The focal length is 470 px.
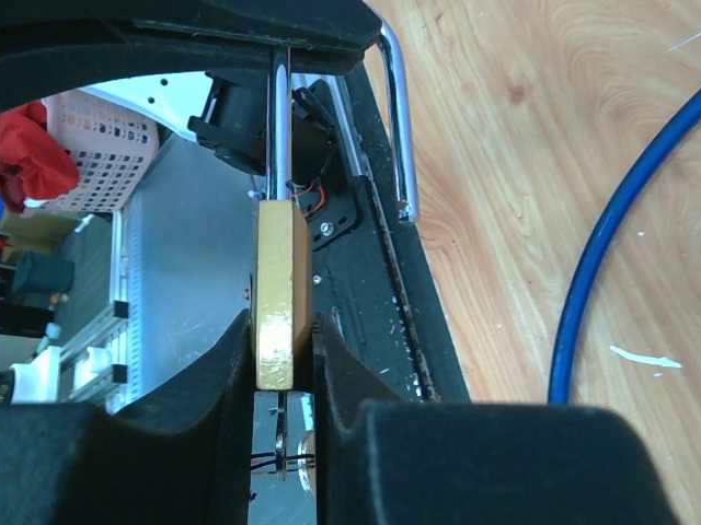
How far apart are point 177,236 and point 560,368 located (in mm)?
570

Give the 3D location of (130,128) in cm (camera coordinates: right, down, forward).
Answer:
(-35.8, -21.9, 73.4)

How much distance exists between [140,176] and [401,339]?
24.48 inches

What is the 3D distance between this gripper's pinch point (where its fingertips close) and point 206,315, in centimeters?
48.3

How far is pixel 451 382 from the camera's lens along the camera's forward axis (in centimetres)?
36.1

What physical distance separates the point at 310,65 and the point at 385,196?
314 millimetres

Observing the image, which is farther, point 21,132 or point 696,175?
point 21,132

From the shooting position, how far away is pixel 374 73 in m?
0.49

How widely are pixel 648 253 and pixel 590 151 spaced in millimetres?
79

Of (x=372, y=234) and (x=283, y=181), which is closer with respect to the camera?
(x=283, y=181)

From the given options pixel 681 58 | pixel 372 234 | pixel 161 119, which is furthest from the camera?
pixel 372 234

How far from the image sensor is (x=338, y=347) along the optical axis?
0.11 metres

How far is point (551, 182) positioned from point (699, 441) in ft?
0.57

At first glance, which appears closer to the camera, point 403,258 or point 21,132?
point 403,258

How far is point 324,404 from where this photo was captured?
0.273 ft

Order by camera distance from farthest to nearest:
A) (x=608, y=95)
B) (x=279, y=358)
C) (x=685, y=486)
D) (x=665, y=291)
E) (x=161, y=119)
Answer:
(x=161, y=119)
(x=608, y=95)
(x=665, y=291)
(x=685, y=486)
(x=279, y=358)

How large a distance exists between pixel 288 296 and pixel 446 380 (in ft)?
0.93

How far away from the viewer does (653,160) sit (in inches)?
11.64

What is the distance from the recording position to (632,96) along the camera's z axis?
31.9 cm

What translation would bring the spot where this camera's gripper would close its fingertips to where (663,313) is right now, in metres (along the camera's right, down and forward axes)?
(0.196, 0.010, 0.134)

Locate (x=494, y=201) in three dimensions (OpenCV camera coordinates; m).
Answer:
(0.108, -0.046, 0.367)

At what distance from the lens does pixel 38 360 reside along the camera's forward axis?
2.839ft

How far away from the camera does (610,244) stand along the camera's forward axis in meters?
0.31

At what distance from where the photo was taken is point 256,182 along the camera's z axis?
1.916 feet

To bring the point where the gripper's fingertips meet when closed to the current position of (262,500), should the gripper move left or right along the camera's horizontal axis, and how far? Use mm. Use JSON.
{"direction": "left", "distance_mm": 67}

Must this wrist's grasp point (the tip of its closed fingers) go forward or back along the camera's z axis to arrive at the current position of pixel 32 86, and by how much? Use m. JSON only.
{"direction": "back", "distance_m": 0.025}

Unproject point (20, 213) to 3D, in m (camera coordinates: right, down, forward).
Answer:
(-0.568, -0.084, 0.756)
